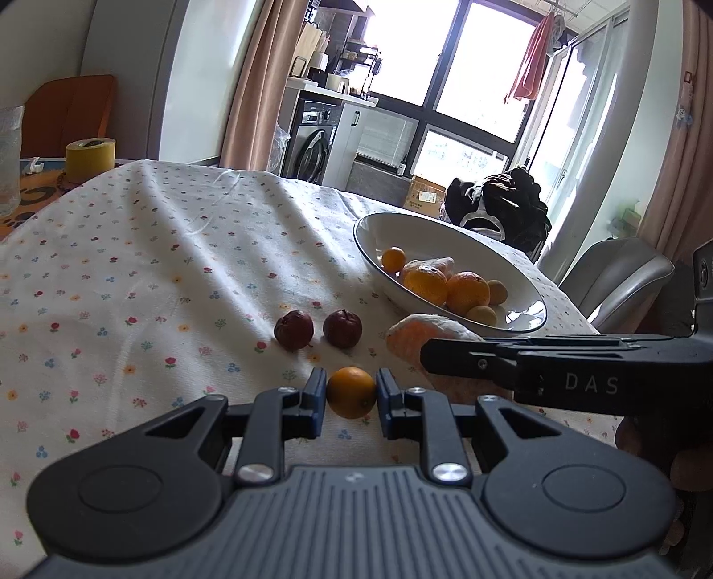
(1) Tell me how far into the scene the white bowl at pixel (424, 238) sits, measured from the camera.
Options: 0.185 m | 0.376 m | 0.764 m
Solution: 0.376 m
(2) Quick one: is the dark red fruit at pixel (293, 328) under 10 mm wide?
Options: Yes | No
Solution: No
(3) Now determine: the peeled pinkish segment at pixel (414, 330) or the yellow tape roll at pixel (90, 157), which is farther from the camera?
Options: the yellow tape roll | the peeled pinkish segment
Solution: the yellow tape roll
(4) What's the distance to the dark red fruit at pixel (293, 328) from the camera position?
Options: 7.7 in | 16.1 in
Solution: 7.7 in
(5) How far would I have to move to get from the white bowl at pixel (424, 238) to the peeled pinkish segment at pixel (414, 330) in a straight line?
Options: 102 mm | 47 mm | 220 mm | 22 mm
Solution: 220 mm
